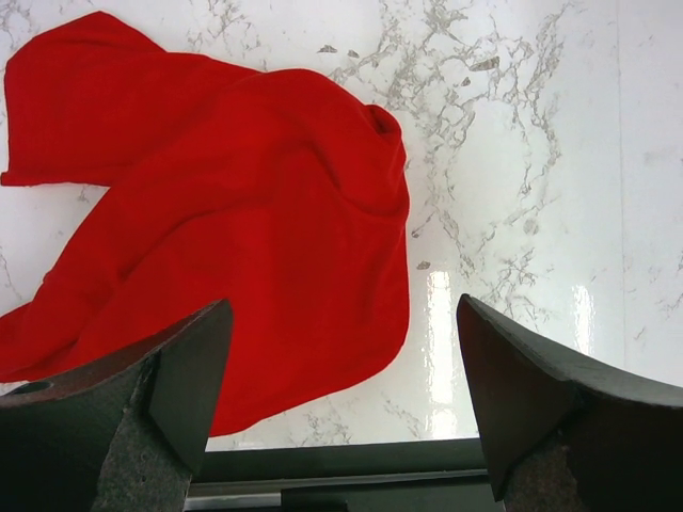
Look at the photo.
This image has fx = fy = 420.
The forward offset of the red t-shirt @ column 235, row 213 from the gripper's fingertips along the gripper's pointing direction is 114 mm.
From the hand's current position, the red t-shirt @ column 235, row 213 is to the left.
